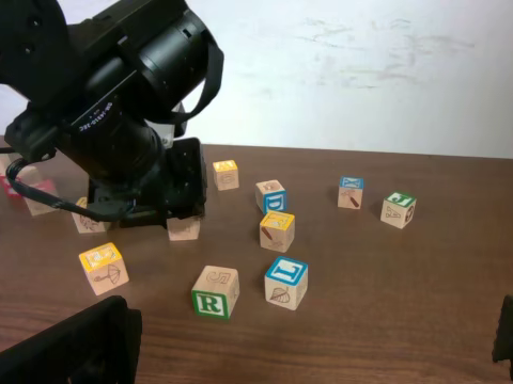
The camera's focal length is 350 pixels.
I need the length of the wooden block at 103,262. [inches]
roughly 1.6 in

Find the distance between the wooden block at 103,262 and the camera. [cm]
roughly 31.1 cm

